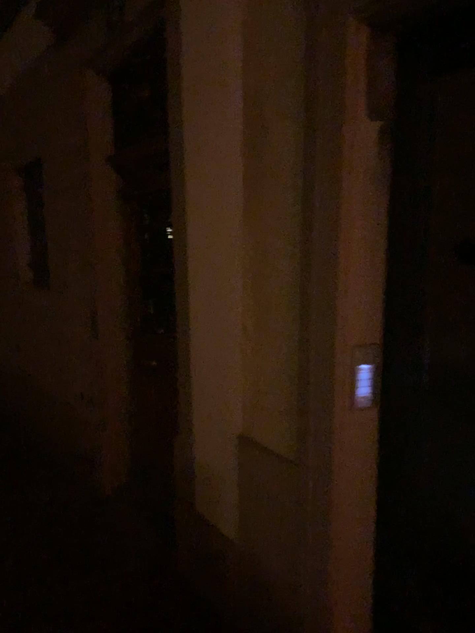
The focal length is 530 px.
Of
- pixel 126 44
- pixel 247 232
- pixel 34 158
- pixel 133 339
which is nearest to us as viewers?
pixel 247 232

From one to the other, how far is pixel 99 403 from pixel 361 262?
2.32 metres

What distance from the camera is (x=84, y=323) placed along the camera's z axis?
3.46m

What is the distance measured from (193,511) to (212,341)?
834 mm

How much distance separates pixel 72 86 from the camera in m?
3.23

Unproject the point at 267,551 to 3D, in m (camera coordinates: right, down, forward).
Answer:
(0.11, 0.88, 1.92)

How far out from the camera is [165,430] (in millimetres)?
3014

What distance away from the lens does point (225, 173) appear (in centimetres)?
195

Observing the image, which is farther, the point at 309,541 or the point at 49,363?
the point at 49,363

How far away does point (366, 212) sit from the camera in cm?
153

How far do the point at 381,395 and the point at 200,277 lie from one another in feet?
2.89

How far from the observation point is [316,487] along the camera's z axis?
1668mm

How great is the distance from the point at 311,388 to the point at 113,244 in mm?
1889

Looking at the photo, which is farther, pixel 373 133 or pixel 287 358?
pixel 287 358

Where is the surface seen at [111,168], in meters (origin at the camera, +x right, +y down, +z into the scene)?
(-0.73, -0.82, 3.08)

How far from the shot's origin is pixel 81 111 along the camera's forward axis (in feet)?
10.3

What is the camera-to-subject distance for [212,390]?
7.08 ft

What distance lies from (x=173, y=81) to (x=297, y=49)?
2.44 ft

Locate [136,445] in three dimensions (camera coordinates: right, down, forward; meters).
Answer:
(-0.63, 0.86, 3.34)

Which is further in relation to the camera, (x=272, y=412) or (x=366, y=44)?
(x=272, y=412)

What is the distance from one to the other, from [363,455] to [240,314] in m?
0.66

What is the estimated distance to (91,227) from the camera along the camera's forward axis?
3.20m

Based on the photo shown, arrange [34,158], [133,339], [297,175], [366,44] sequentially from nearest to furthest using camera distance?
[366,44] < [297,175] < [133,339] < [34,158]
